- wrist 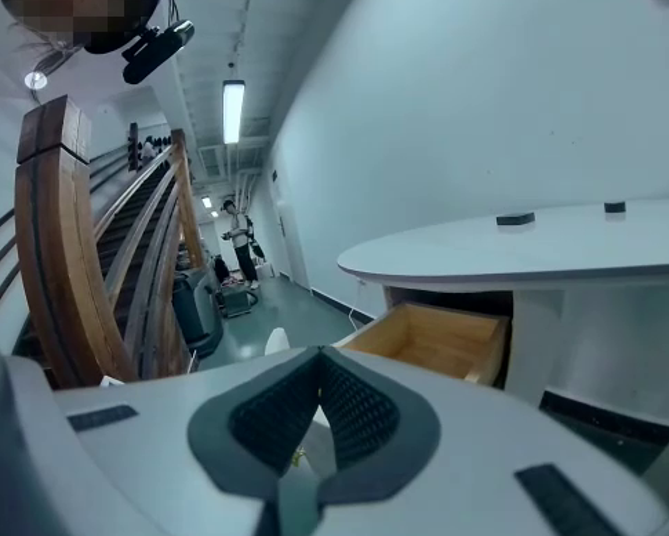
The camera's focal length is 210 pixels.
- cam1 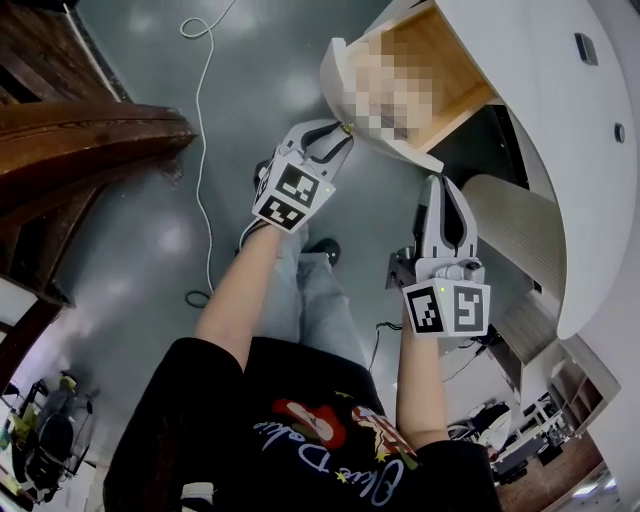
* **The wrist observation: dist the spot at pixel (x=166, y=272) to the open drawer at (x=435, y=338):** 1.62 meters
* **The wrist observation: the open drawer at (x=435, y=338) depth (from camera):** 0.41 meters
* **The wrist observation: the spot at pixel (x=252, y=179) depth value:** 3.78 meters
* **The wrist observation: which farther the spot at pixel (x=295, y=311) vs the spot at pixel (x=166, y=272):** The spot at pixel (x=295, y=311)
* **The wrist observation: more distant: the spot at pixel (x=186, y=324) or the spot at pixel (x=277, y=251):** The spot at pixel (x=277, y=251)
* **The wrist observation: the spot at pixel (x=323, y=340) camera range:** 1.60 meters
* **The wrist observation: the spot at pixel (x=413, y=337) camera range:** 0.46 meters
